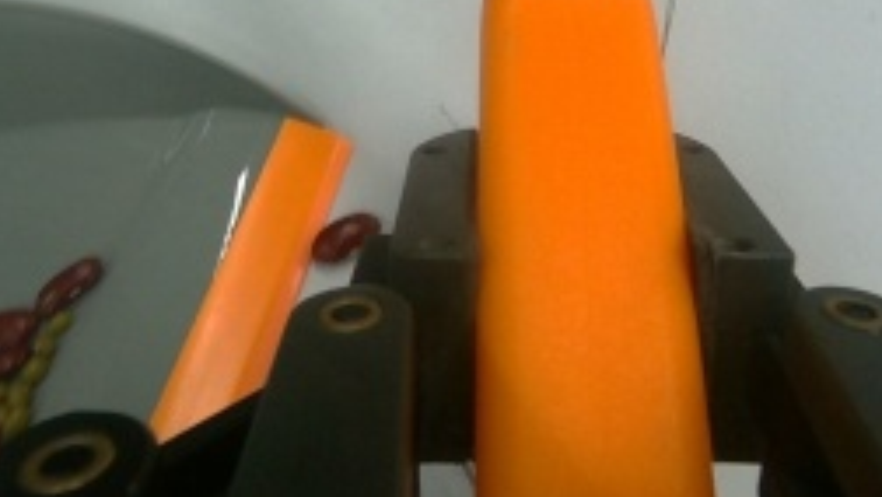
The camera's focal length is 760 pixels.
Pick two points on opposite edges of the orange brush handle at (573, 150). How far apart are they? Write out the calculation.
Physical size ≈ 2.2 cm
Edges: (481, 150), (673, 150)
Apparent size = 673 - 481 = 192 px
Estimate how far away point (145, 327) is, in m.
0.159
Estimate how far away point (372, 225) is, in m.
0.172
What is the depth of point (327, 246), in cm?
16.9
